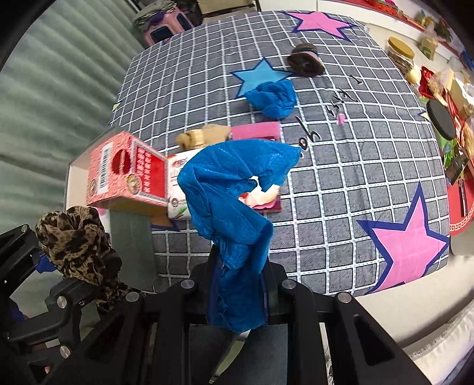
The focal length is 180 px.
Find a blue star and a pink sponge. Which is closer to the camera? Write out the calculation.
Blue star: at (256, 75), depth ≈ 30.6 cm
Pink sponge: at (256, 130), depth ≈ 23.9 cm
Depths: 23.9 < 30.6
Answer: pink sponge
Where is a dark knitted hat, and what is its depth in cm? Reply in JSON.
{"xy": [305, 61], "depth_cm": 24.7}
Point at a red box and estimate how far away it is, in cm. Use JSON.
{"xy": [126, 170], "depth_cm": 16.7}
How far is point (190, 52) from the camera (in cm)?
36.4
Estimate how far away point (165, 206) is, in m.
0.235
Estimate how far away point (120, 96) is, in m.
0.407
